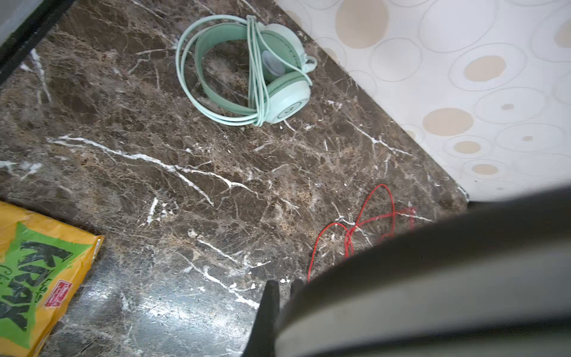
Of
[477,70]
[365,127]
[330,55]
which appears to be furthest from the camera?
[365,127]

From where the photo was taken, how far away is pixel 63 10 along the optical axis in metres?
0.291

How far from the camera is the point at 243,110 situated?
1.117ft

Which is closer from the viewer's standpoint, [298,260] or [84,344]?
[84,344]

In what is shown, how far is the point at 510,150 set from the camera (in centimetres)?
50.7

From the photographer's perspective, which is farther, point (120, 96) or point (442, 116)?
point (442, 116)

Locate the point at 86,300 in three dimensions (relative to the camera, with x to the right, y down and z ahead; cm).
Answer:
(-28.3, 16.4, 28.6)

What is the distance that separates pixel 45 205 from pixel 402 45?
653mm

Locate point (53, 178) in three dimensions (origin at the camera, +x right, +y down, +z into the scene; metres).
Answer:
(-0.320, 0.001, 0.278)

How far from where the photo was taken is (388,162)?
560 millimetres

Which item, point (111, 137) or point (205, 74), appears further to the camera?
point (205, 74)

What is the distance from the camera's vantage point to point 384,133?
559 millimetres

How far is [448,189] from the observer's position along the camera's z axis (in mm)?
679

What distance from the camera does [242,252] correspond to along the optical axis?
0.381 metres

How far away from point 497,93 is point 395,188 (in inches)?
10.81

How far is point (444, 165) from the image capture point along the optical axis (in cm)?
66.1

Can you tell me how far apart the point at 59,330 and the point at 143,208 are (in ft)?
0.586

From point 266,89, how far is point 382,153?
38.1cm

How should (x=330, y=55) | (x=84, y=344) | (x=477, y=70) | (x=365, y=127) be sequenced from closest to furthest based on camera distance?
(x=84, y=344), (x=477, y=70), (x=330, y=55), (x=365, y=127)

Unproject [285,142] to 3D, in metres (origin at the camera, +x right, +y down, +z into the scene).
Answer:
(0.005, -0.071, 0.429)

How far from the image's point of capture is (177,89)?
34.6 centimetres

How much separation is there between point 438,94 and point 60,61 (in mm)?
705

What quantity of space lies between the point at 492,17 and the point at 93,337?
2.486ft
